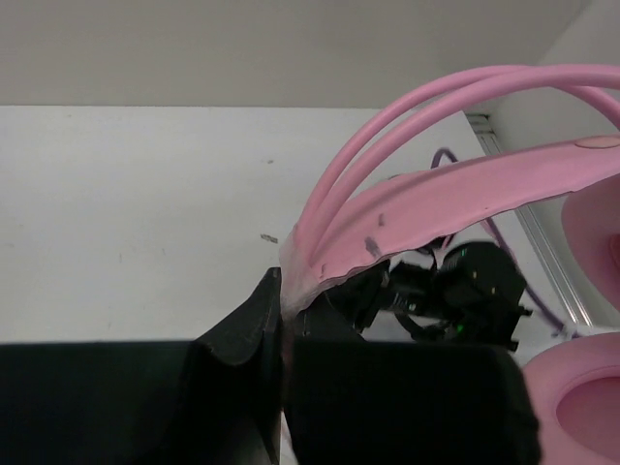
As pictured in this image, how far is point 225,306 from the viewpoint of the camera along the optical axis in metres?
0.59

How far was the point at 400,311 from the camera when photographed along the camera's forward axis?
0.42 m

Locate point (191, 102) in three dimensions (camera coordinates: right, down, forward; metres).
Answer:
(-0.235, -0.265, 0.750)

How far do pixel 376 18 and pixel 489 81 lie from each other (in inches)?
26.34

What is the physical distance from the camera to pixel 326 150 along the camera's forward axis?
2.594 feet

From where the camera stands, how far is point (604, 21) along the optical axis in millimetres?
715

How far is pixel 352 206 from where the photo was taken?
0.11 m

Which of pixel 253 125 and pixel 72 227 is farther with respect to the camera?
pixel 253 125

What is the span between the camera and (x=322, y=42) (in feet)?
2.26

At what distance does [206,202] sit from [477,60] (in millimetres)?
645

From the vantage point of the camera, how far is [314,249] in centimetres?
10.7

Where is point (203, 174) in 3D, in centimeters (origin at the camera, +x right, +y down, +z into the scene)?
(-19.4, -11.2, 69.4)

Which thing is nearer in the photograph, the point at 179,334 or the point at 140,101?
the point at 179,334

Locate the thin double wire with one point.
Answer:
(398, 135)

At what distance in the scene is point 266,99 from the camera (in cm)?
78.7

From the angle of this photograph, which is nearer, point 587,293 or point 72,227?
point 72,227

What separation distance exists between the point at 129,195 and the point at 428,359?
69.0 cm

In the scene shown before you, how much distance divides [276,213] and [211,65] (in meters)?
0.29
